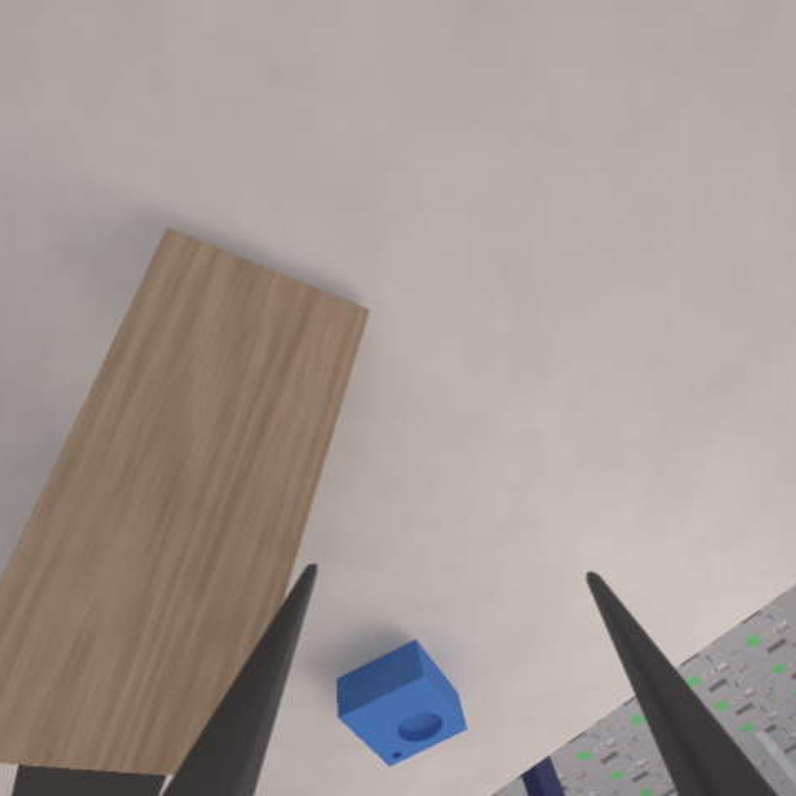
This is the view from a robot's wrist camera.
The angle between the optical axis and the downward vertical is 25°.
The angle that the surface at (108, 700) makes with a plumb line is 54°.
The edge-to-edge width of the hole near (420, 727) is 3 centimetres.
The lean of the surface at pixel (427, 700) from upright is 90°.
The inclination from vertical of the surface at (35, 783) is 90°.
